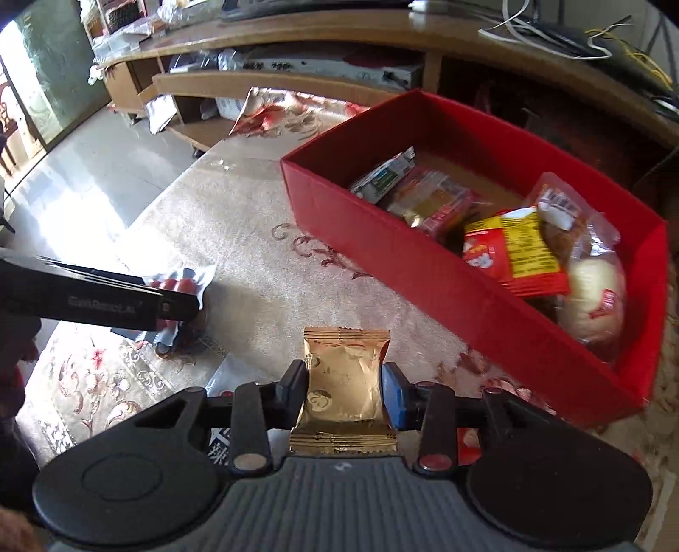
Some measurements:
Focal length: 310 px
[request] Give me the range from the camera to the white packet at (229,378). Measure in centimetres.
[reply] 20.2cm
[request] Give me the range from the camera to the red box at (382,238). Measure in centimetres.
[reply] 18.7cm
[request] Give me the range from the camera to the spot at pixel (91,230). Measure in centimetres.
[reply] 75.3cm
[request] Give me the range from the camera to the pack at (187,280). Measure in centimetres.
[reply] 21.5cm
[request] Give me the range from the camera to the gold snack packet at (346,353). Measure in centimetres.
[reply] 14.6cm
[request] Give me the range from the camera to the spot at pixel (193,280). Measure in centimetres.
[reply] 22.0cm
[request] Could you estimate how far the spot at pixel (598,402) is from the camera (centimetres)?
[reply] 12.6cm
